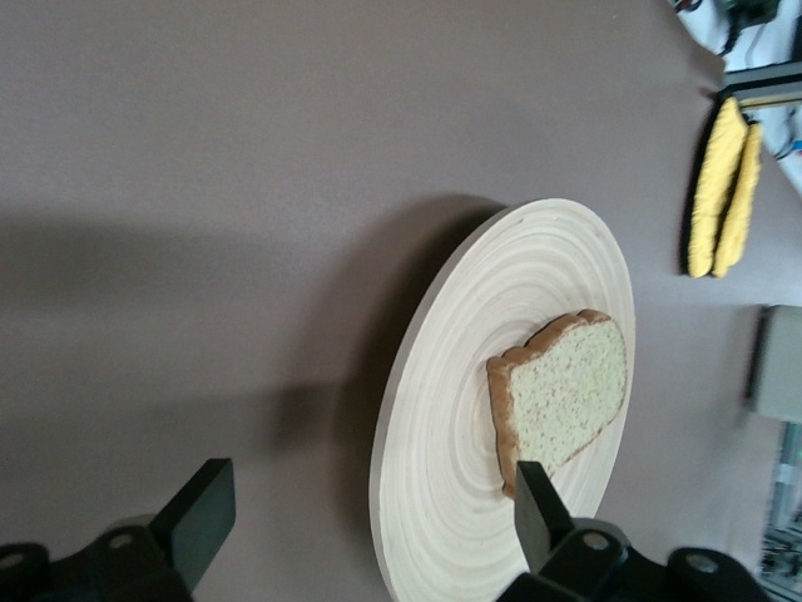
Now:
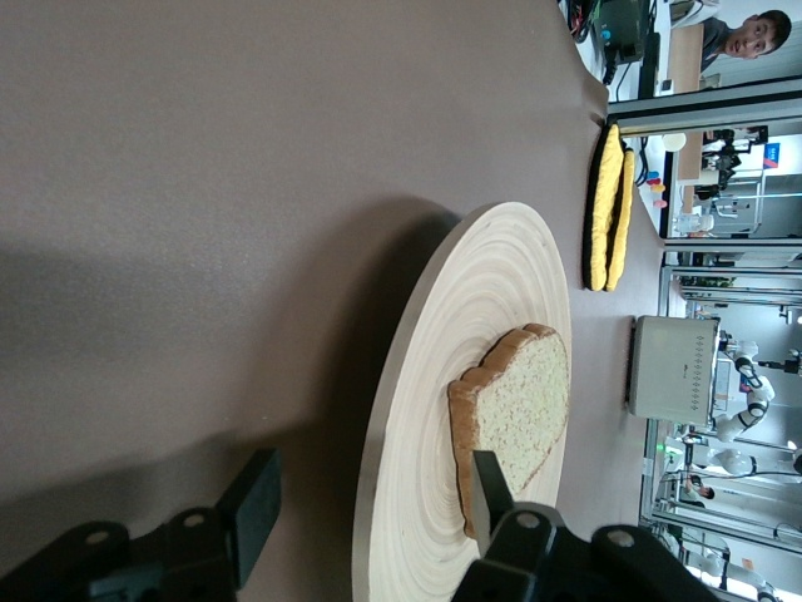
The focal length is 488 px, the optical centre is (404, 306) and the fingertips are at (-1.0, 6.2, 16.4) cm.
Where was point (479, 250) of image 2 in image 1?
[516, 241]
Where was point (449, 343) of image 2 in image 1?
[487, 323]
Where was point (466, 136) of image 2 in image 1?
[524, 133]
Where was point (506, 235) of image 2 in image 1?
[549, 227]
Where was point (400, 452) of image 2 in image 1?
[429, 410]
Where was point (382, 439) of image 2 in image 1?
[394, 397]
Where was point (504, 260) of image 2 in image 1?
[550, 250]
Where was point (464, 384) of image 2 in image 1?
[502, 360]
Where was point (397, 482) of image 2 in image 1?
[426, 434]
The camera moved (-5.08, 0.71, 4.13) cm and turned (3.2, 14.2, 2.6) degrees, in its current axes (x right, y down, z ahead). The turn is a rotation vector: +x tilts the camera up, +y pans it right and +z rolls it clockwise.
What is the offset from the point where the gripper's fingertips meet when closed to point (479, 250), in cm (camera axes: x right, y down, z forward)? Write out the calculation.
Same point in image 1: (516, 241)
Lens distortion: small
Corrected for the turn = (516, 241) rotated by (-3.2, -14.2, -2.6) degrees = (391, 268)
Parallax in x = 391 - 479 = -88 px
Pixels from centre = 391 - 404 = -13 px
Depth = (focal length * move right - pixels from centre * move ahead) / parallax = (488 * (-5.08) - (-13) * 4.13) / (-88) = (-2479.04 - (-53.69)) / (-88) = -2425.35 / (-88) = 27.6 cm
Right of the camera = (x - centre x) * depth / focal length = (479 - 404) * 27.6 / 488 = 4.2 cm
Down from the camera = (y - centre y) * depth / focal length = (250 - 306) * 27.6 / 488 = -3.2 cm
Offset = (right, down, depth) - fingertips = (4.2, -3.2, 27.6) - (-1.0, 6.2, 16.4) = (5.2, -9.4, 11.2) cm
Would the fingertips close on that exact spot? no
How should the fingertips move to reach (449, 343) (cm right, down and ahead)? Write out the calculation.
Same point in image 1: (487, 323)
Lens distortion: small
Corrected for the turn = (487, 323) rotated by (-3.2, -14.2, -2.6) degrees = (367, 349)
Parallax in x = 367 - 449 = -82 px
Pixels from centre = 367 - 404 = -37 px
Depth = (focal length * move right - pixels from centre * move ahead) / parallax = (488 * (-5.08) - (-37) * 4.13) / (-82) = (-2479.04 - (-152.81)) / (-82) = -2326.23 / (-82) = 28.4 cm
Right of the camera = (x - centre x) * depth / focal length = (449 - 404) * 28.4 / 488 = 2.6 cm
Down from the camera = (y - centre y) * depth / focal length = (343 - 306) * 28.4 / 488 = 2.2 cm
Offset = (right, down, depth) - fingertips = (2.6, 2.2, 28.4) - (-1.0, 6.2, 16.4) = (3.6, -4.0, 12.0) cm
Would the fingertips close on that exact spot? no
